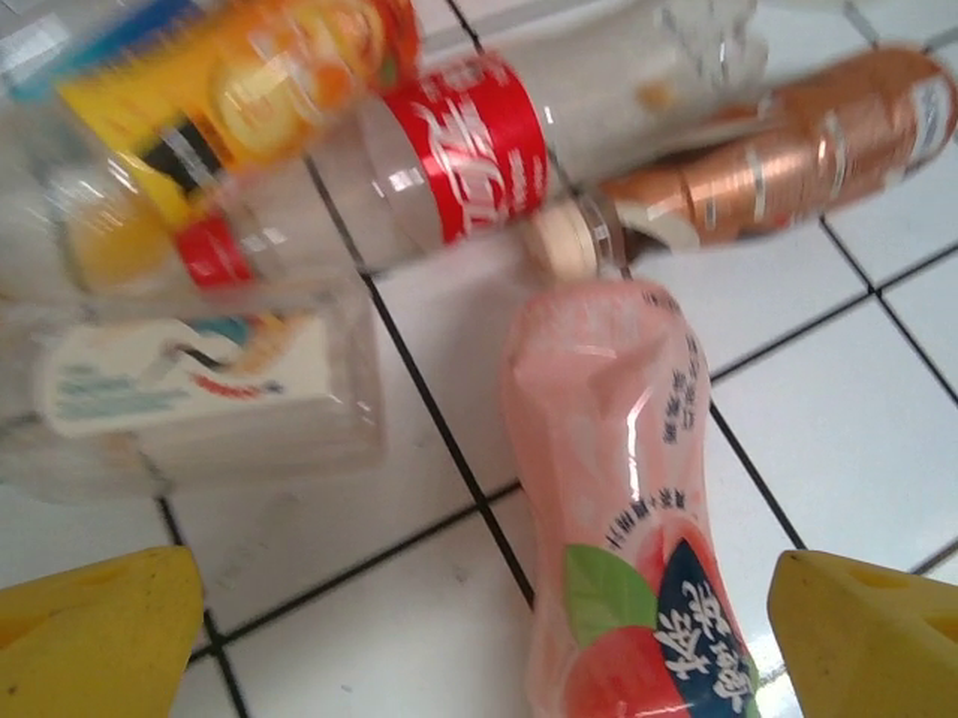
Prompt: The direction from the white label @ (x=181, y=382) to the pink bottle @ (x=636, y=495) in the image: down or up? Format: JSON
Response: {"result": "down"}

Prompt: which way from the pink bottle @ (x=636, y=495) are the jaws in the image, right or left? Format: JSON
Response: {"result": "left"}

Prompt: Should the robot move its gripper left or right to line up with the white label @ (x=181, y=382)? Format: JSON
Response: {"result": "left"}

